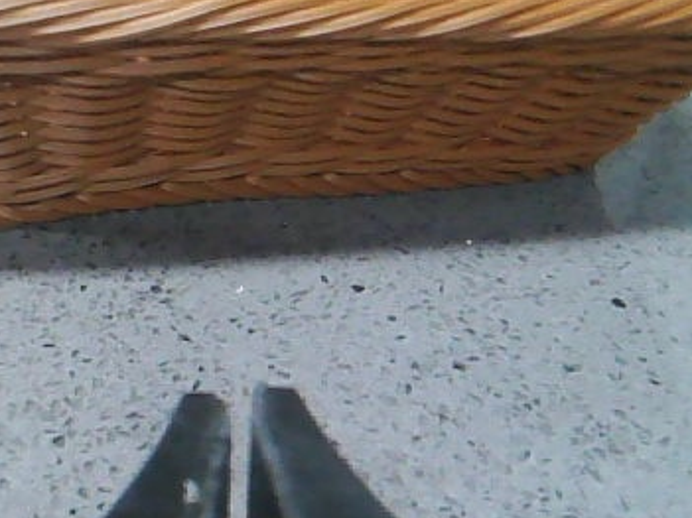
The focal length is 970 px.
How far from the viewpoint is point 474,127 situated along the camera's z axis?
0.23m

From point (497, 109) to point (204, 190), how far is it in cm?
6.9

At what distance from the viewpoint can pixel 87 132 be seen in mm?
193

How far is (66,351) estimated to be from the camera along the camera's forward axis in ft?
0.61

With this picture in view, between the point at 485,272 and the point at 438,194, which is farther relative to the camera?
the point at 438,194

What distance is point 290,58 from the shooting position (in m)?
0.19

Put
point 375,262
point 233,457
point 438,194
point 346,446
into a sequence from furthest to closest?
1. point 438,194
2. point 375,262
3. point 346,446
4. point 233,457

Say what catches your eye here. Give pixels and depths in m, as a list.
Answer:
- brown wicker basket (276, 93): 0.198 m

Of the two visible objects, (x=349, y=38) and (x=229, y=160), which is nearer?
(x=349, y=38)

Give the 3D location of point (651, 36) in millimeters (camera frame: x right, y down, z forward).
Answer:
(61, -45, 204)

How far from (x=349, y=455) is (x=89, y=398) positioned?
4.9 cm

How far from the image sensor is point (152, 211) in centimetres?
22.7

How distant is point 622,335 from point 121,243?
111 mm

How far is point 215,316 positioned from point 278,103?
1.82 inches

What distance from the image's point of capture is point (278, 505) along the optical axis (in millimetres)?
85

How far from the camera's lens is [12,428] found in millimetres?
168

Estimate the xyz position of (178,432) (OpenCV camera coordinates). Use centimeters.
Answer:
(-1.7, 1.8, 9.8)

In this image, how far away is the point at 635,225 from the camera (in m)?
0.26
